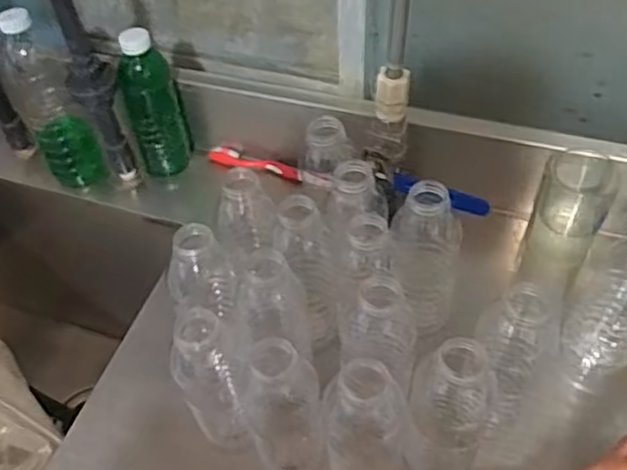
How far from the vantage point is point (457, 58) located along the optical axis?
685 mm

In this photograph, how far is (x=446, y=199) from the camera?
49.8cm

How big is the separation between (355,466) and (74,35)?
1.509 ft

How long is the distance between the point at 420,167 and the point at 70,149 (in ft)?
1.333

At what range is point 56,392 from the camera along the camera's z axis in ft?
3.774

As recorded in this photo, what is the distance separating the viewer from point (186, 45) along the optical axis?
87.3cm

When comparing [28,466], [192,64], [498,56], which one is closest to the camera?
[28,466]

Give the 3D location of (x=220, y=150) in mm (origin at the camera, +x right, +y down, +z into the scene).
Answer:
(-113, -103, 786)

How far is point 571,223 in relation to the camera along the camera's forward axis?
0.625 meters

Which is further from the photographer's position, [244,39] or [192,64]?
[192,64]

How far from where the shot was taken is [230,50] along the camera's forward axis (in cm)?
83.3

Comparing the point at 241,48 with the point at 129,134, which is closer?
the point at 129,134

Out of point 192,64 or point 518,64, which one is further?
point 192,64

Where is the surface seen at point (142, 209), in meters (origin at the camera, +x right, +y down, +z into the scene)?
(-0.214, -0.031, 0.807)

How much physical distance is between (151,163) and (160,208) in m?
0.067

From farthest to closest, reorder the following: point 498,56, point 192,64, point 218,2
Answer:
point 192,64
point 218,2
point 498,56

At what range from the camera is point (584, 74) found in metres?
0.673

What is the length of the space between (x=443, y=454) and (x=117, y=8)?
713mm

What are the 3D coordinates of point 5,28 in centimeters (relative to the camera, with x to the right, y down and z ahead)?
(-30.5, -20.5, 62.9)

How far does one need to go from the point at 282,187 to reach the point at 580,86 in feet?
1.108

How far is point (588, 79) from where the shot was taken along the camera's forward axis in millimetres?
675

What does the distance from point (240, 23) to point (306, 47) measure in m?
0.087

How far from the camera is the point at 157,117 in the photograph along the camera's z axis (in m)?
0.717
